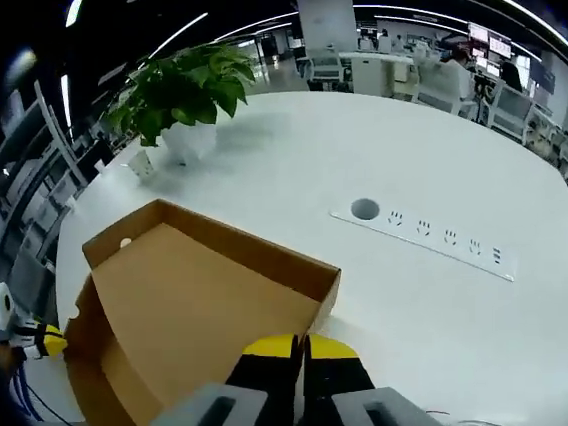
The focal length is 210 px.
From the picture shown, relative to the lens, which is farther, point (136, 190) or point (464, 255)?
point (136, 190)

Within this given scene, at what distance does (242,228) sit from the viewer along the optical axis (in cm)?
31.2

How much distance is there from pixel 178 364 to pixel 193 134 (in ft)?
1.607

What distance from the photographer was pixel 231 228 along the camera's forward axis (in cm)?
20.3

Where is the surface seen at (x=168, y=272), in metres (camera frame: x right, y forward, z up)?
(-0.132, 0.206, -0.063)

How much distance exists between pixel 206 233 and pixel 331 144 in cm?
32.6

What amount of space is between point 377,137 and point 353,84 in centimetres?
263.8

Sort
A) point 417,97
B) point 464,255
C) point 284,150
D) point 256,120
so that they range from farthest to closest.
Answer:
point 417,97 → point 256,120 → point 284,150 → point 464,255

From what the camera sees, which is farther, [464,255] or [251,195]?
[251,195]

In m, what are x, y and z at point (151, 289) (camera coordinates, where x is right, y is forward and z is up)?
(-0.145, 0.184, -0.077)

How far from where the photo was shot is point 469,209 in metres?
0.242

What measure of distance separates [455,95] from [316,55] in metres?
2.015

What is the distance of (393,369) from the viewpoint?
14.0 cm

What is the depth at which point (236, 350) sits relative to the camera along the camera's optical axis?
0.435ft

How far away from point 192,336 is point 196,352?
1.6cm

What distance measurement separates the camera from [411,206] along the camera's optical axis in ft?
0.893

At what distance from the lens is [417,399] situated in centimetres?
10.8

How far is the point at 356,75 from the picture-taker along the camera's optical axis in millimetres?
2270

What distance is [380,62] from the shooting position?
6.485 ft

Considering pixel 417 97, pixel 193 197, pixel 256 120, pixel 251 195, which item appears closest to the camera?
pixel 251 195

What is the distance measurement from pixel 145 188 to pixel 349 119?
60.2 cm

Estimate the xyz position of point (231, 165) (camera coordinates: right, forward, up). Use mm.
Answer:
(-118, 457, 108)
